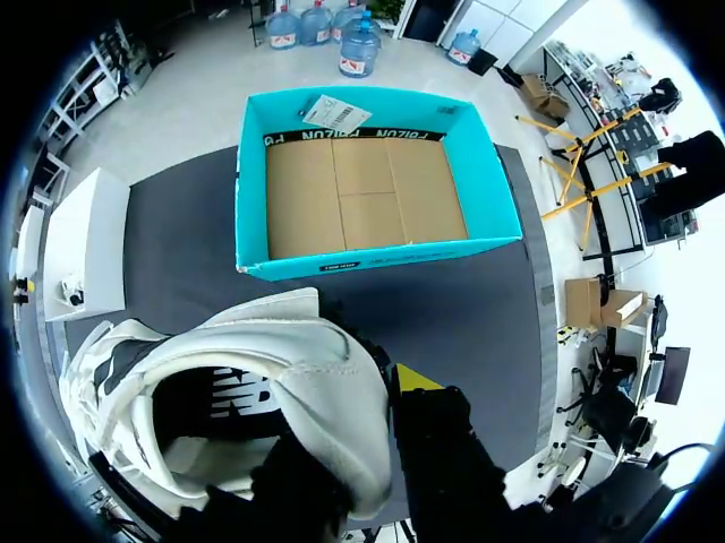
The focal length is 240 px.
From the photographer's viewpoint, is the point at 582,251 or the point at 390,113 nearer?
the point at 390,113

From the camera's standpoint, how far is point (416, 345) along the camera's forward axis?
0.43m

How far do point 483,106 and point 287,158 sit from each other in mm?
2072

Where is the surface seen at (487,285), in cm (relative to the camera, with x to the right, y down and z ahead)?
(23.5, 1.6, 48.1)

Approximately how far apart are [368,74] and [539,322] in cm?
192.5

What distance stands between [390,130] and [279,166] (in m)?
0.24

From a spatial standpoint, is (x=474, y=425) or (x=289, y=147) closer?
(x=289, y=147)

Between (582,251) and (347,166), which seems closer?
(347,166)

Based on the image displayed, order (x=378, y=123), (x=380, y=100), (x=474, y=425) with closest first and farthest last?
1. (x=380, y=100)
2. (x=378, y=123)
3. (x=474, y=425)

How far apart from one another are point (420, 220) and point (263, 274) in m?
0.30

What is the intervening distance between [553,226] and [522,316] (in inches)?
63.98

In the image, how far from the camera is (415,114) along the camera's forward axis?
378mm

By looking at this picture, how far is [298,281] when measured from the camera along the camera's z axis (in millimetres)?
397

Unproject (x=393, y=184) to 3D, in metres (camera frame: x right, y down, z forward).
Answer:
(0.028, -0.185, 0.446)

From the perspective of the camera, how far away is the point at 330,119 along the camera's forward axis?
1.180 ft

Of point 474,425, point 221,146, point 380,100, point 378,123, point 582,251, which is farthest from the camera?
point 582,251

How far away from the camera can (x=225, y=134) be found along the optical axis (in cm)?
107.1

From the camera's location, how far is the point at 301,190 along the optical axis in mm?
404

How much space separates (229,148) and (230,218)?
173mm

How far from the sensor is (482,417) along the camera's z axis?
45.5cm

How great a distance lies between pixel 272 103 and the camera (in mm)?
280

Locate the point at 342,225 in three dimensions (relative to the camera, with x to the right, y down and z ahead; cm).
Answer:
(-6.6, -9.5, 41.7)

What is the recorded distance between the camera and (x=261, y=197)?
0.35 m
